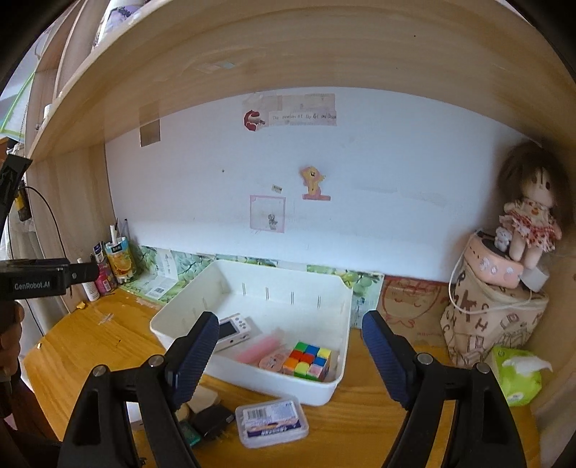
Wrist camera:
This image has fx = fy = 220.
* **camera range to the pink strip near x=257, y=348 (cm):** 36.2
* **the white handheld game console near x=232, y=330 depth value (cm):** 37.4
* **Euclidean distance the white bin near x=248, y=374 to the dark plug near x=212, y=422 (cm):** 8.8
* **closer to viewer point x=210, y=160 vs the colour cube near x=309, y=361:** colour cube near x=309, y=361
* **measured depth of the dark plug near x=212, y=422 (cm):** 21.5
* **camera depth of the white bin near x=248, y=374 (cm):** 25.4
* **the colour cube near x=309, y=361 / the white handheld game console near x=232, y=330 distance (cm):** 15.9
